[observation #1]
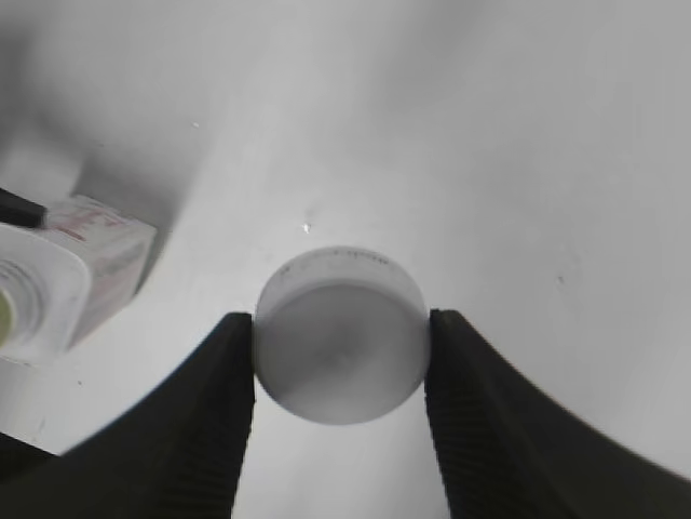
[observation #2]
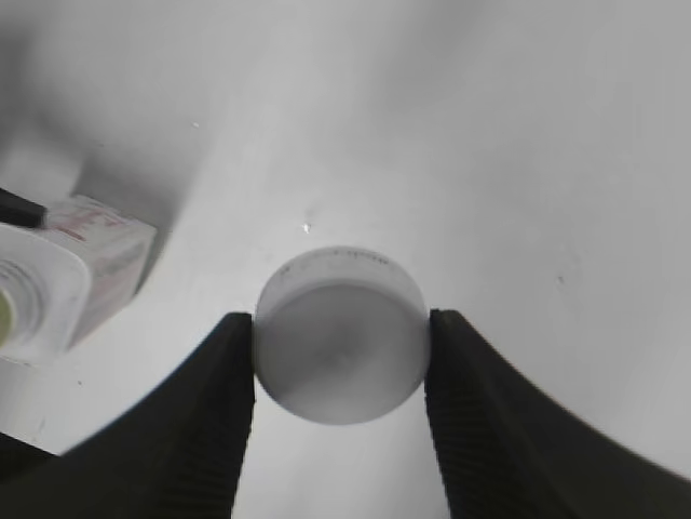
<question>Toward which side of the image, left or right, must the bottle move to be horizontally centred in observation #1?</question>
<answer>right</answer>
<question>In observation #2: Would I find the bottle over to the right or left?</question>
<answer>left</answer>
